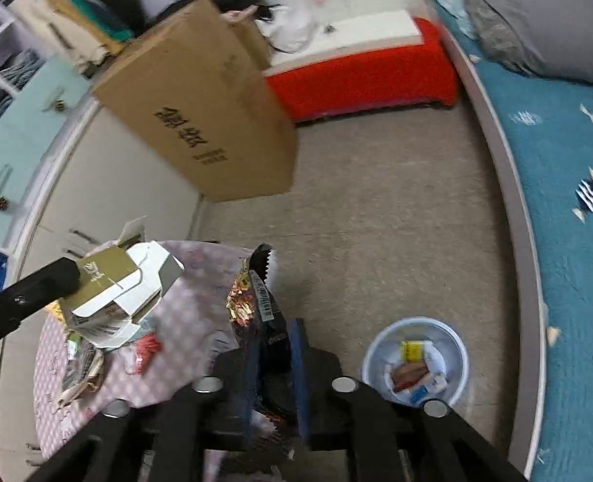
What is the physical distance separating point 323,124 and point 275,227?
0.584 metres

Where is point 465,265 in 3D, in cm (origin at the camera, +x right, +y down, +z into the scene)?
(56.0, 7.7, 87.6)

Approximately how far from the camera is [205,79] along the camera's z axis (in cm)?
78.8

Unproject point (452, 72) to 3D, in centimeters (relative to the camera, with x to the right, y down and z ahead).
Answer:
(64.2, -68.4, 95.4)

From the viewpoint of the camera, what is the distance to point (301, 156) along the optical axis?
136.2cm

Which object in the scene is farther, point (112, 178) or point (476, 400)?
point (112, 178)

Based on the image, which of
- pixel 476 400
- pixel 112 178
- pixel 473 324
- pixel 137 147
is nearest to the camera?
pixel 476 400

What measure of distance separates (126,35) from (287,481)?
176.3 cm

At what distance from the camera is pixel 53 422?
0.359 m

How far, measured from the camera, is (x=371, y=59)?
991mm

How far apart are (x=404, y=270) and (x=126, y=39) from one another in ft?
4.521

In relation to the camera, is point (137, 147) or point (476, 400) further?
point (137, 147)

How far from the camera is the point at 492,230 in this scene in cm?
88.0

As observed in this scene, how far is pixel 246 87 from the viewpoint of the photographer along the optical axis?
976 mm

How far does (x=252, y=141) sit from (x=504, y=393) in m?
1.206

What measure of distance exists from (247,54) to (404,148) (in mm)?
738

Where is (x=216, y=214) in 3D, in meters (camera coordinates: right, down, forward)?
(-0.386, -0.130, 1.413)

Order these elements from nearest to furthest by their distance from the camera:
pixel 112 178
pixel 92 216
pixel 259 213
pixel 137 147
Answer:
1. pixel 92 216
2. pixel 112 178
3. pixel 137 147
4. pixel 259 213

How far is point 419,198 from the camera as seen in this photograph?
41.22 inches

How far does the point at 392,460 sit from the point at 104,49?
4.423 feet

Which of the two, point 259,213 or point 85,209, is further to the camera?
point 259,213

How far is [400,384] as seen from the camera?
2.514 ft

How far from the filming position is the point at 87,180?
0.840 m
